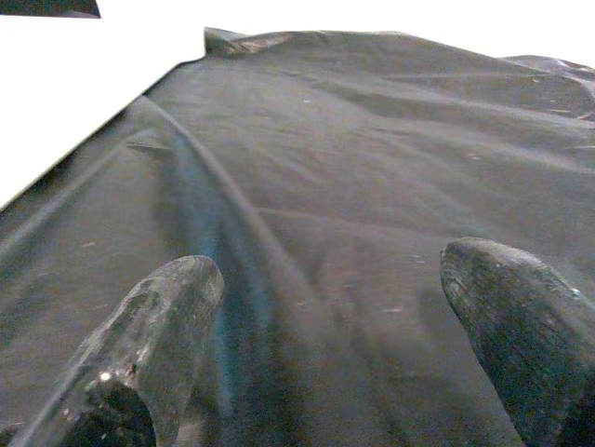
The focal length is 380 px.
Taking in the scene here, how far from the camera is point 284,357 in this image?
0.120m

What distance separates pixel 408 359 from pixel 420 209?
94 mm

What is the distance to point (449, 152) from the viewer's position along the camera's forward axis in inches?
9.69

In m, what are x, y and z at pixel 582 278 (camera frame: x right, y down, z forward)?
(0.119, 0.025, 0.156)

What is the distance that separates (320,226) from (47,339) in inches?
4.54

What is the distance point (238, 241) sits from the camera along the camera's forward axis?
0.542 feet

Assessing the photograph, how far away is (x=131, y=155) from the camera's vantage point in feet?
0.753

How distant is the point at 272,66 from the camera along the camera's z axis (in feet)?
1.328

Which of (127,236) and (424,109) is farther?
(424,109)

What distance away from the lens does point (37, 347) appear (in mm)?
124

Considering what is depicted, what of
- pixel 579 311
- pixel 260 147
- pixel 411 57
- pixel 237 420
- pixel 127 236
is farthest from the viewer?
pixel 411 57

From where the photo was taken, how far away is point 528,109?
0.314 m

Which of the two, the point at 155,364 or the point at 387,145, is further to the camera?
the point at 387,145

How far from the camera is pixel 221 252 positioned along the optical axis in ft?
0.528

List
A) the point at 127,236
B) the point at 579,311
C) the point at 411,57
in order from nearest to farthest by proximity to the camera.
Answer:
the point at 579,311, the point at 127,236, the point at 411,57

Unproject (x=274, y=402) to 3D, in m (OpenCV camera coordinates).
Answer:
(-0.007, 0.053, 0.109)

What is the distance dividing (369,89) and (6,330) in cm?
31.4

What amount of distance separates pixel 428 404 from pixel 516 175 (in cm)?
16.6

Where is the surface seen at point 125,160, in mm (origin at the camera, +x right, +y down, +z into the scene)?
(-102, -35, 223)

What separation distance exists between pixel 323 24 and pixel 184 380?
0.458 metres

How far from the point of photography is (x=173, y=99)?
0.318m

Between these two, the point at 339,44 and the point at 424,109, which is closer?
the point at 424,109
